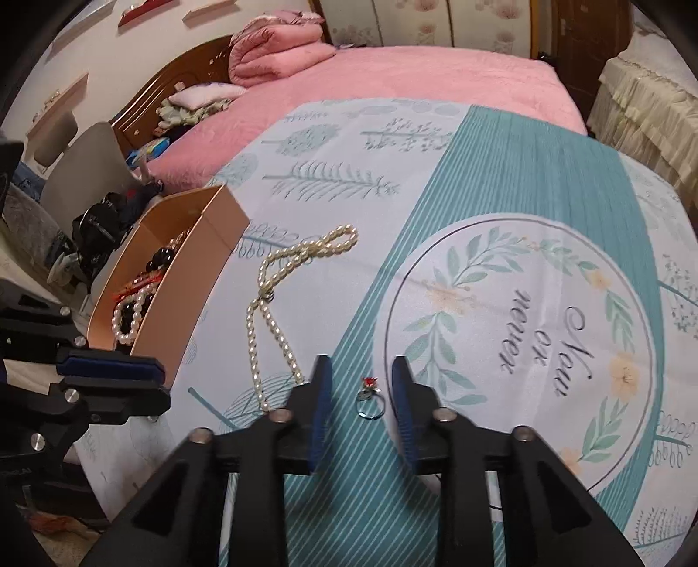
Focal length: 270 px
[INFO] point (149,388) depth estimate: 8 centimeters
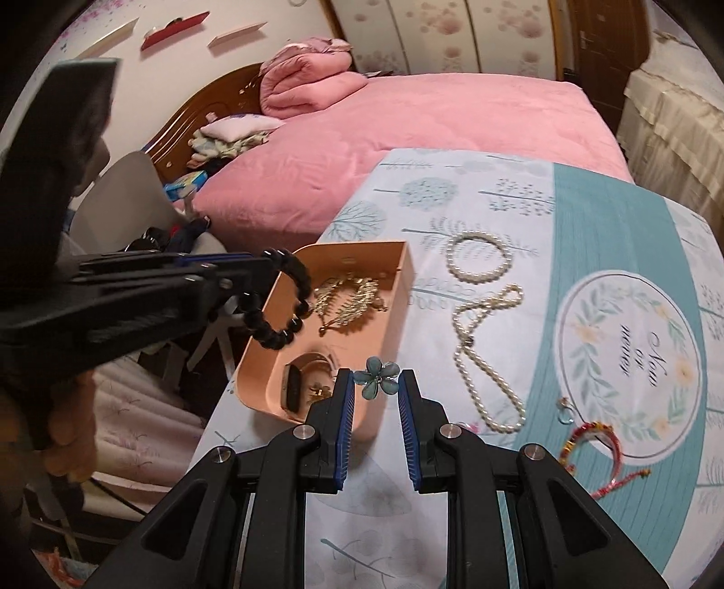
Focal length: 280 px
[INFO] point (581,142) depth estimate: 56 centimeters
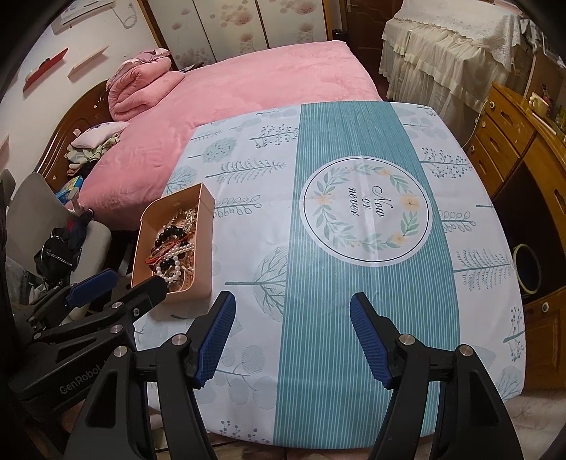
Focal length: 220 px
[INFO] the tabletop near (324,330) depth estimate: 24 centimeters
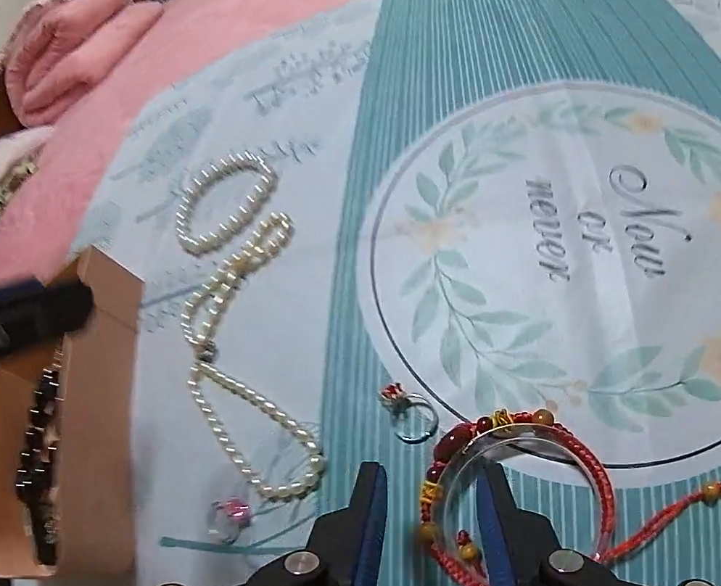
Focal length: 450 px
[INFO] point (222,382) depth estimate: 19 centimeters
